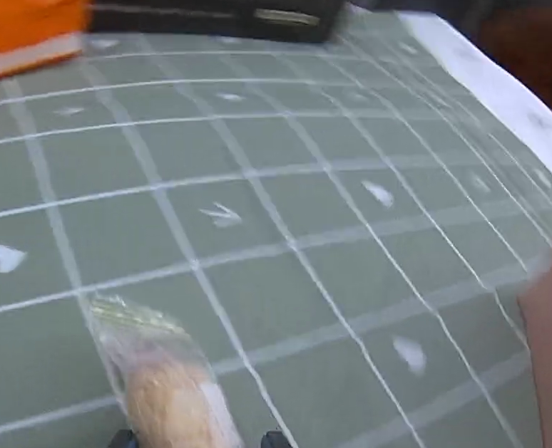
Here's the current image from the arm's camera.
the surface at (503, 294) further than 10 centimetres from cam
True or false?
True.
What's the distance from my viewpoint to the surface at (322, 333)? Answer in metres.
0.216 metres.
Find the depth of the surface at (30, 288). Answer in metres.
0.188 metres.
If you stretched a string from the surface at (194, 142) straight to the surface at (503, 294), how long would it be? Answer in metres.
0.186 metres.
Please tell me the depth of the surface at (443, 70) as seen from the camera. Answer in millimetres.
497 millimetres.
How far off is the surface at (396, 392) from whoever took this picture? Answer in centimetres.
20.6 centimetres.
